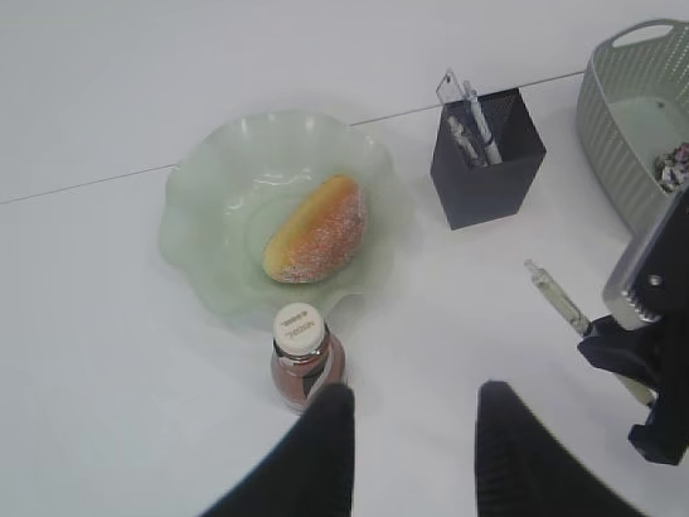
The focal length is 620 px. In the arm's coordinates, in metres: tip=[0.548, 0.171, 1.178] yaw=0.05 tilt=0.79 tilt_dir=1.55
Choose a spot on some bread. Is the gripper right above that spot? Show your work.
Bread: at (320, 237)
Spot straight below the gripper: (372, 516)
Offset right in the picture ≈ -0.052 m
Offset up in the picture ≈ 0.219 m
Picture right, in the arm's axes = (cos(yaw), sin(yaw)) = (cos(0.05), sin(0.05)) = (0.999, 0.050)
Picture up, in the arm's axes = (-sin(yaw), cos(yaw)) = (-0.050, 0.999)
Move = offset right · picture right + offset up · picture up = -0.052 · (0.999, 0.050) + 0.219 · (-0.050, 0.999) = (-0.063, 0.216) m
New position = tip + move = (0.548, 0.171) + (-0.063, 0.216) = (0.485, 0.387) m
Distance to move = √((-0.063)² + 0.216²) = 0.225 m
Lined up (within 0.02 m)? 0.225 ≥ 0.02, so no
